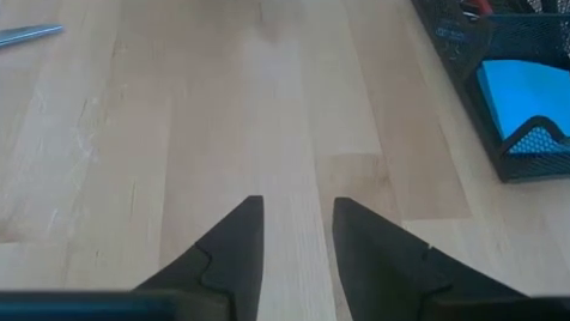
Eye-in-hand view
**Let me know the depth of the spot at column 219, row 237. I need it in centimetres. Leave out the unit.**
7.9

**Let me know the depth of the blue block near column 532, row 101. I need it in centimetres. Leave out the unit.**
28.8

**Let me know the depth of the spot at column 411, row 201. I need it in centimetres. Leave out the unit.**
24.8

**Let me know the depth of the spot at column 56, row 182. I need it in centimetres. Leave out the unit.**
22.3

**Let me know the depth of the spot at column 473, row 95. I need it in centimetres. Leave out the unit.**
29.2

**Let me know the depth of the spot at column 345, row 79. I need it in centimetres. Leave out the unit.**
29.7

